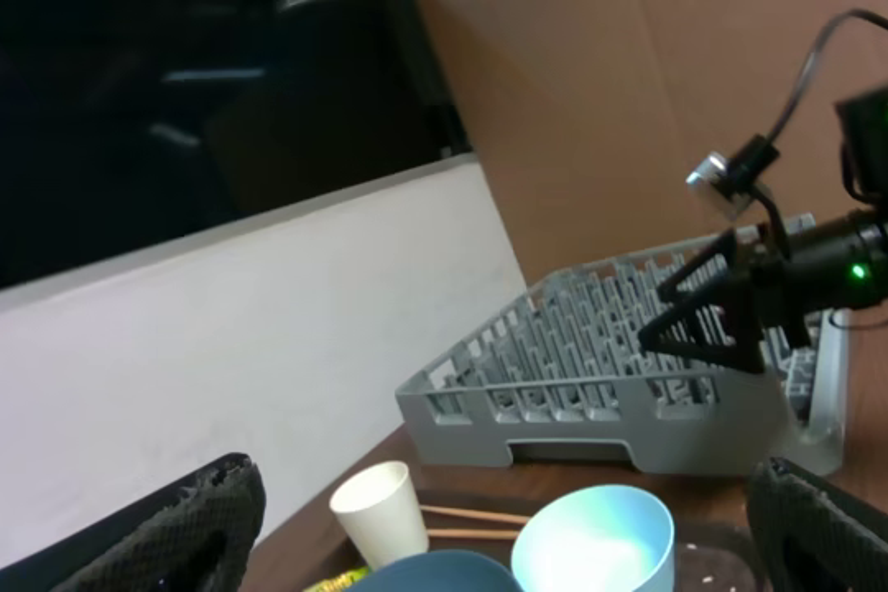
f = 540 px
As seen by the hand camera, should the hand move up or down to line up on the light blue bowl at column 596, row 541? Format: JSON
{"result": "down"}
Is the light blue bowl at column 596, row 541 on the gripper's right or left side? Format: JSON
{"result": "right"}
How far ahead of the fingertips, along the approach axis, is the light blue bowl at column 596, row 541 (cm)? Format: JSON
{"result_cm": 23.0}
